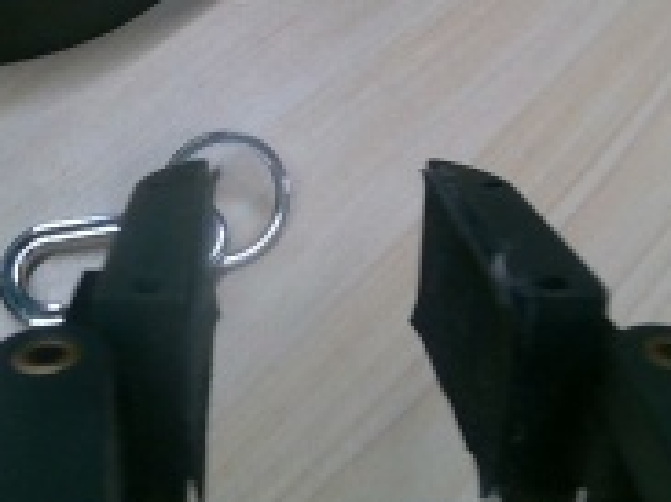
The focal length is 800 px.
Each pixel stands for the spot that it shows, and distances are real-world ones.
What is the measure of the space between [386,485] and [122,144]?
0.093 m

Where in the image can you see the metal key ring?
[221, 236]

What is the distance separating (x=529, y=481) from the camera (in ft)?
0.273

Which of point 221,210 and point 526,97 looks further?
point 526,97

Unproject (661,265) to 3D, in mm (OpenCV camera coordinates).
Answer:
(78, 3, 203)

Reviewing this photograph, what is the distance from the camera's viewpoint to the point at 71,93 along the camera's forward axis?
0.576 feet

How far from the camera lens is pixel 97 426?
0.198 ft

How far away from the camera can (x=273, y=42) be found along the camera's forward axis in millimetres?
193

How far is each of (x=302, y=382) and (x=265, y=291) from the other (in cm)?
2.1

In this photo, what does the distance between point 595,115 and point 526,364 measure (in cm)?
15.0

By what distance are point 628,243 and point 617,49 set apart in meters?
0.055

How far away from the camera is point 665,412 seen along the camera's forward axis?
2.67 inches

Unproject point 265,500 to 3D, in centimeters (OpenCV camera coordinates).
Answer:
(-1.5, 5.0, 16.4)

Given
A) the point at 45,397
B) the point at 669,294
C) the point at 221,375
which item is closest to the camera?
the point at 45,397

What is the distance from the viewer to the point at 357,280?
0.182m

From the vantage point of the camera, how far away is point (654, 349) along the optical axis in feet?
0.249

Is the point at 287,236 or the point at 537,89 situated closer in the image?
the point at 287,236

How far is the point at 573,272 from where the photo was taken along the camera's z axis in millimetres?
79
